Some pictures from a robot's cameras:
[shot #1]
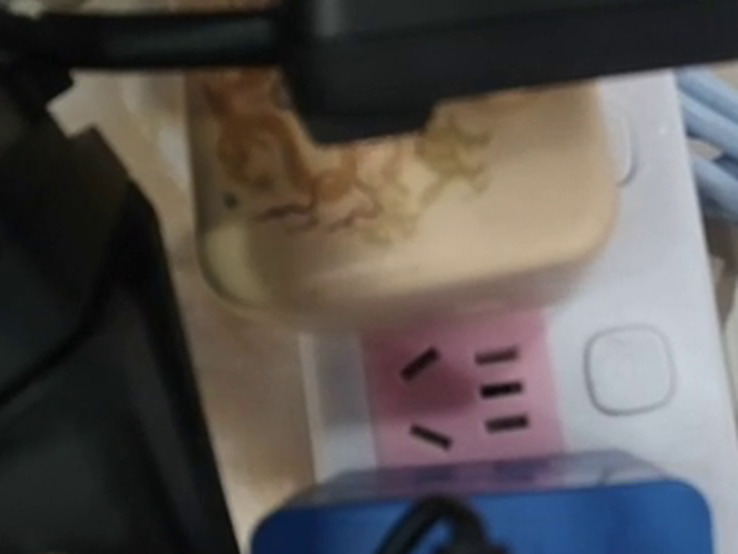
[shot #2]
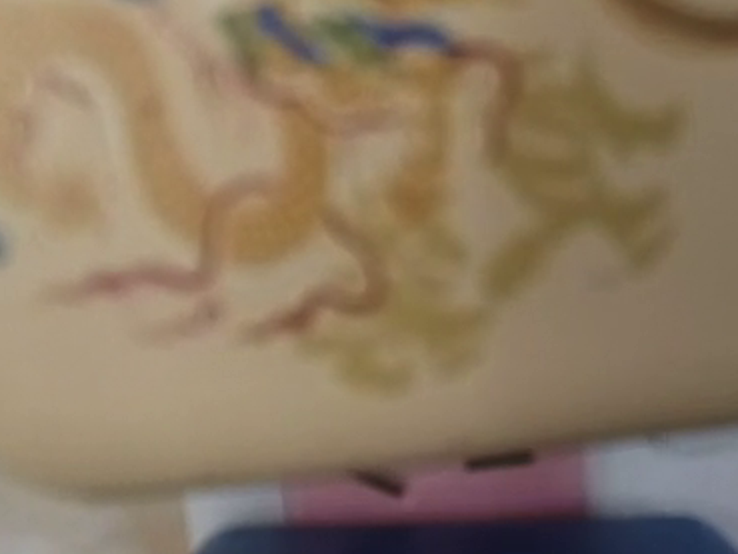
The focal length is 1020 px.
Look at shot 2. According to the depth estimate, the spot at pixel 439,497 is 0.109 metres from the camera.
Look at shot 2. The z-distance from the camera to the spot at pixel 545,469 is 0.108 metres.
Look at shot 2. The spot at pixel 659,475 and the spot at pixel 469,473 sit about 0.021 metres from each other.
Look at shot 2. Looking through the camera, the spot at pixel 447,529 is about 0.106 metres away.
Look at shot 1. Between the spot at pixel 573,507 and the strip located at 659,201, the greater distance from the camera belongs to the strip located at 659,201.
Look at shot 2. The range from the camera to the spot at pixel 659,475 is 0.106 metres.
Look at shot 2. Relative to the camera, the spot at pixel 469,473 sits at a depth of 0.109 metres.
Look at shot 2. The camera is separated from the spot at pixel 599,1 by 0.049 metres.
